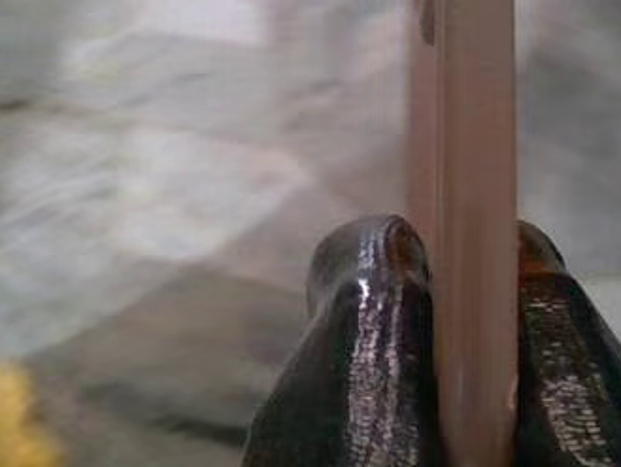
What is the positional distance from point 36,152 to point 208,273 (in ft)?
0.798

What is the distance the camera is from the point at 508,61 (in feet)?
0.222

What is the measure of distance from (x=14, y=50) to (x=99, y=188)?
0.692ft

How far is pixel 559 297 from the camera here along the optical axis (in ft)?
0.229

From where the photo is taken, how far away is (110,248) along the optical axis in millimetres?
827

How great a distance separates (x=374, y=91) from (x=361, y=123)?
1.73 inches

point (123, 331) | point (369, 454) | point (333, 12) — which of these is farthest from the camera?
point (333, 12)

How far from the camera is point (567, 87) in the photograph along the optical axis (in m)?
0.862

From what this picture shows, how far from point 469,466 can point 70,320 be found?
0.793m

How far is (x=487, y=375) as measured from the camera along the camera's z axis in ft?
0.207

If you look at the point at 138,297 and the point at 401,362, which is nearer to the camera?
the point at 401,362

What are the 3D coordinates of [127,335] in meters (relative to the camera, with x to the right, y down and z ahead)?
(-0.186, 0.104, 0.799)

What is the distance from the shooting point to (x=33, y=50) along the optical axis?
2.983 feet

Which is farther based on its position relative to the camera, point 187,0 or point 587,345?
point 187,0

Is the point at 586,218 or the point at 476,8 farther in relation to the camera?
the point at 586,218

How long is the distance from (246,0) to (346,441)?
2.996 feet

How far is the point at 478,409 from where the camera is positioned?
0.063 meters

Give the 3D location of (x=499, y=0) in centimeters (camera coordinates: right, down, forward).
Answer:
(1.7, -2.1, 6.9)

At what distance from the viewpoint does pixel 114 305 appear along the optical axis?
2.653ft

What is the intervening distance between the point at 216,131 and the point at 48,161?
18.7 centimetres

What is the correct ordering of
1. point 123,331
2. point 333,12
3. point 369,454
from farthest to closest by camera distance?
point 333,12, point 123,331, point 369,454

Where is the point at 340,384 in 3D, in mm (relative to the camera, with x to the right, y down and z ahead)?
(2, 12, 62)

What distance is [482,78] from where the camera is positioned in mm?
67
